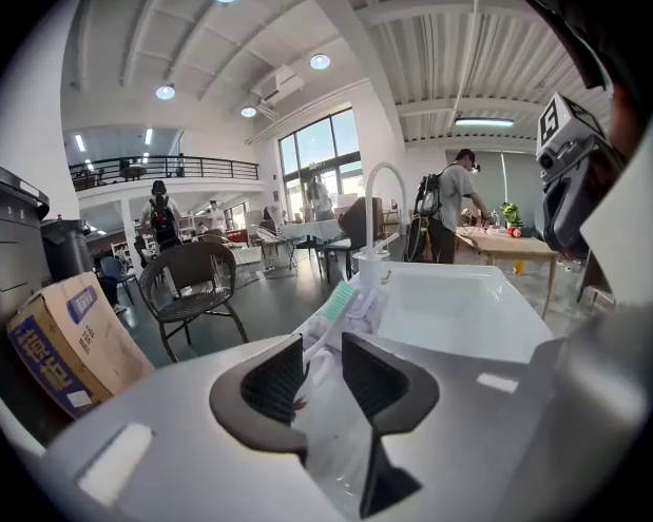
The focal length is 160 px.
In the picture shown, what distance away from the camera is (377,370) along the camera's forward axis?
63 millimetres

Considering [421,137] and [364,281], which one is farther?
[421,137]

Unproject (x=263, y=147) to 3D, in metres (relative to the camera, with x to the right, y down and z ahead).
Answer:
(-2.711, -4.915, 5.671)

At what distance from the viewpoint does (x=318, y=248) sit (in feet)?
6.197

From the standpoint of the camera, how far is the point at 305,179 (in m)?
5.605

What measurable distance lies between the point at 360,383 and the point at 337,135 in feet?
20.647

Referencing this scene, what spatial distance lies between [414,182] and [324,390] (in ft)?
16.724

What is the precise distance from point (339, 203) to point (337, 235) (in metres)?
2.660

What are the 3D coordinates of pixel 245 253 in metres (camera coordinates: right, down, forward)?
(-1.700, -0.151, 3.107)

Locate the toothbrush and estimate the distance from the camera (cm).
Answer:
(337,302), 25.2 cm

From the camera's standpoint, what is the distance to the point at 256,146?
576.6 centimetres

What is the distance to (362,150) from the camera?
167.44 inches

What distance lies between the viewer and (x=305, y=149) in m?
5.242

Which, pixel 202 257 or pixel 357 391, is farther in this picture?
pixel 202 257

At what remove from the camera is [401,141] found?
3.124m

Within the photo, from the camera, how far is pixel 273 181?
5.985 meters

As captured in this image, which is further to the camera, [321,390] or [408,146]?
[408,146]

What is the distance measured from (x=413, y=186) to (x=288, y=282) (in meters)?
4.274
